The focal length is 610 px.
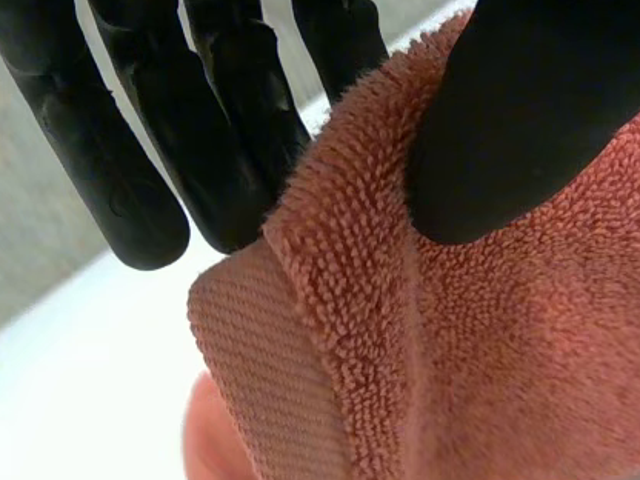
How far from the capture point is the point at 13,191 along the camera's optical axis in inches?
23.69

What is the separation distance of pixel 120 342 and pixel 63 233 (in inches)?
8.40

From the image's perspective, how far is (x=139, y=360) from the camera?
17.26 inches

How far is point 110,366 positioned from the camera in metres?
0.454

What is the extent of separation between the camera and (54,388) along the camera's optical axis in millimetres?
468

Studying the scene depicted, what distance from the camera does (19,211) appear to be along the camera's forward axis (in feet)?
2.000

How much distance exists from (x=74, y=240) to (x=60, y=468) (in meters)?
0.314

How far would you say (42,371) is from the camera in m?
0.503

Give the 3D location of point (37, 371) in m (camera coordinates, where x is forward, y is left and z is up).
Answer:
(0.508, 0.243, -0.113)

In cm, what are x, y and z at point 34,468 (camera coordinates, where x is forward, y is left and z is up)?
(39.5, 19.2, -15.4)

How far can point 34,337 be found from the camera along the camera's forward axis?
568 millimetres

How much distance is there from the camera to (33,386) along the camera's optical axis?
0.490 metres

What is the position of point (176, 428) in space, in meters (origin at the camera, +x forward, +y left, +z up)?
(0.356, 0.086, -0.113)

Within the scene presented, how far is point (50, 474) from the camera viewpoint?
0.380 m

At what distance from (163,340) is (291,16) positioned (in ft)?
1.350
